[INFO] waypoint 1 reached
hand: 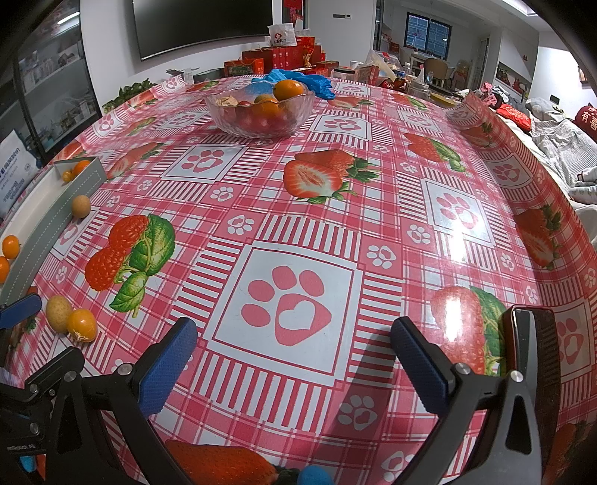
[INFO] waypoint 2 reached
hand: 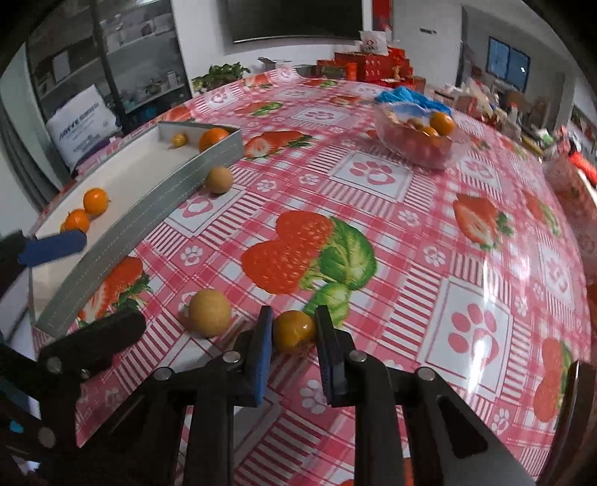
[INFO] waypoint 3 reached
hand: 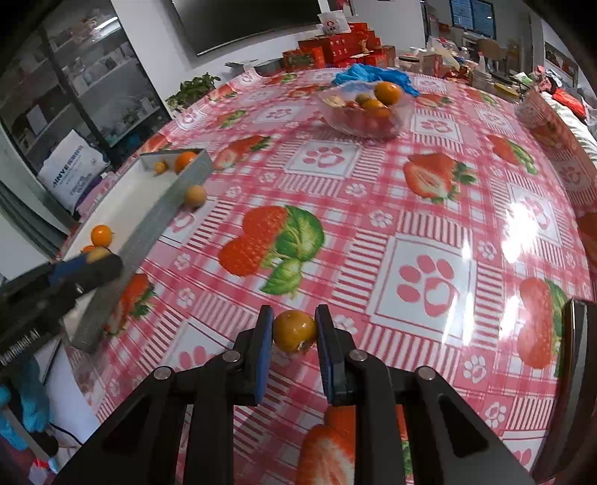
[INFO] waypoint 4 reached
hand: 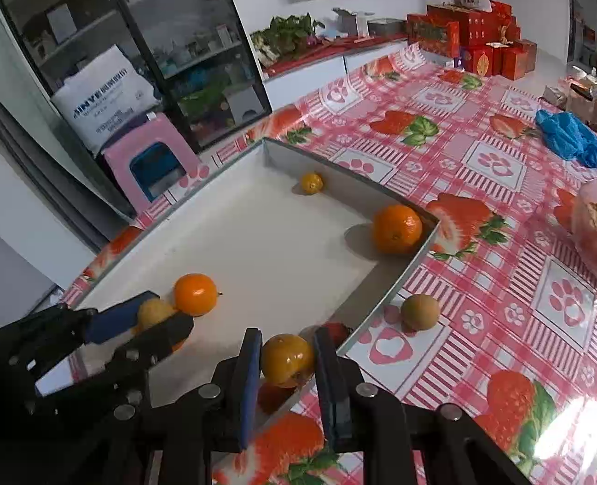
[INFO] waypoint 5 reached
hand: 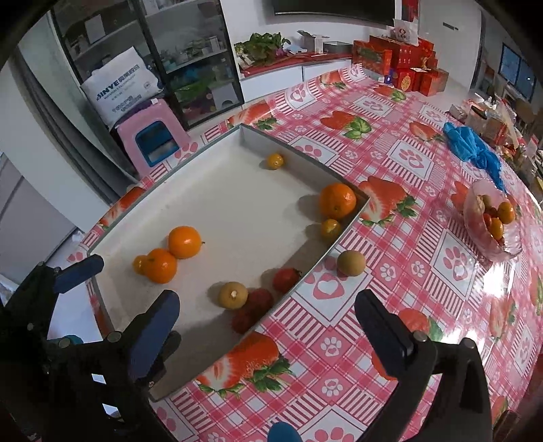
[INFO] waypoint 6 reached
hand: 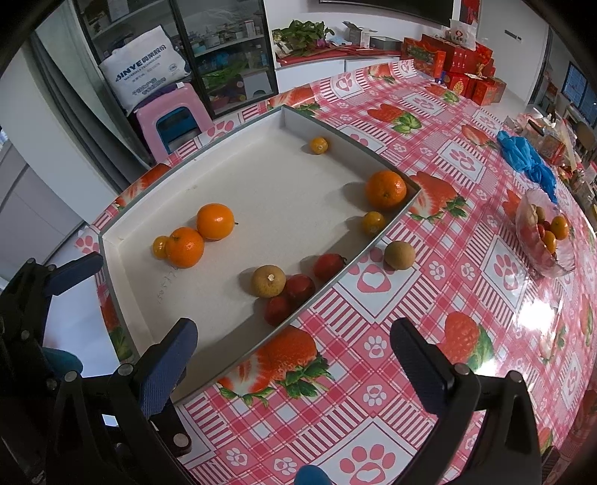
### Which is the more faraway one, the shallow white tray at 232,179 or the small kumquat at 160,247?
the shallow white tray

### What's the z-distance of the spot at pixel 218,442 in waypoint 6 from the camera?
~13.9 cm

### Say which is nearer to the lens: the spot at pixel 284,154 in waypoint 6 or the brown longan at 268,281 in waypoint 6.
the brown longan at 268,281 in waypoint 6

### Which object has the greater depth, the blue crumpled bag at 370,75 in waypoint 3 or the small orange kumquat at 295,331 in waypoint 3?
the blue crumpled bag

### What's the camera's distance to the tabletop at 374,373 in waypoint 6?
~15.8 cm

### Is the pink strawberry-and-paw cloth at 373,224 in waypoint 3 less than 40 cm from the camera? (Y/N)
Y

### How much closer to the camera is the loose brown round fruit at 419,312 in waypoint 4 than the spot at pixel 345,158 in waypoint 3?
6.0 cm

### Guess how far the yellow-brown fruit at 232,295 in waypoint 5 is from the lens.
~17.2 cm

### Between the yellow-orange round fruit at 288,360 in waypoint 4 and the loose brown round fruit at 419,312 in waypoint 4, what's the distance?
~10.9 cm

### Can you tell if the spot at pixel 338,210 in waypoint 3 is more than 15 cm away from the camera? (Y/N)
Y

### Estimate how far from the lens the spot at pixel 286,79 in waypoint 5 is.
~132.3 cm

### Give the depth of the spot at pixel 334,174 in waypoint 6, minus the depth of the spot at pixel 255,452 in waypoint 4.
9.1 cm

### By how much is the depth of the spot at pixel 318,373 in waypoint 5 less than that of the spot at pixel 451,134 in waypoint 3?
6.8 cm

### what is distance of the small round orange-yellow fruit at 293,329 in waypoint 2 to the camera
~10.7 cm

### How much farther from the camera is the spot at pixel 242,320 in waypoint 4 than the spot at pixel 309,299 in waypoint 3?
5.8 cm

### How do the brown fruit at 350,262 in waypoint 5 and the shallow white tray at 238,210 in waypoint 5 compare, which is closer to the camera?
the brown fruit

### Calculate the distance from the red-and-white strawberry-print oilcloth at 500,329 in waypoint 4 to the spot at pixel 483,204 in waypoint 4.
~12.8 cm

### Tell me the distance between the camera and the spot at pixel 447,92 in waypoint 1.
~59.0 cm

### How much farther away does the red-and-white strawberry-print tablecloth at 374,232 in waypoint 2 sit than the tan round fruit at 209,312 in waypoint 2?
~5.3 cm

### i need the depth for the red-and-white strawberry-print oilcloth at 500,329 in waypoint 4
~16.6 cm

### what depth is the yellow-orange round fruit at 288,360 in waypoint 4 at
~10.3 cm

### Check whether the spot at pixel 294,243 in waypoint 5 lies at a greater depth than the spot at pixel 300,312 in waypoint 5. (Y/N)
Y

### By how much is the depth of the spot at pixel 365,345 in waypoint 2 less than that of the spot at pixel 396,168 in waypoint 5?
13.5 cm

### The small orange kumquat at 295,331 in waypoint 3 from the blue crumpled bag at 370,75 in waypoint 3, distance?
~50.6 cm

